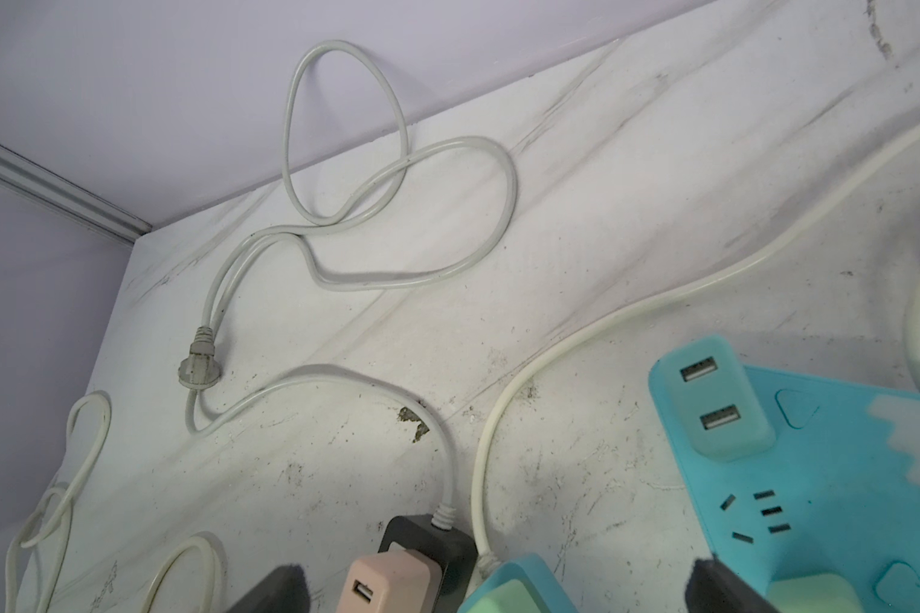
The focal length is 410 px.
If someone wants the gripper to touch the blue power strip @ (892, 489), which way, right or left, should they move it in the camera's view?
[A] right
[B] left
Answer:
A
To drag the blue power strip toward the middle of the image, which side of it do you hold, right or left?
[A] right
[B] left
Answer:
B
Would you agree or disagree with calling it a mistake to say the beige plug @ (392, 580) is right of the gripper from the camera's view?
[A] disagree
[B] agree
Answer:
B
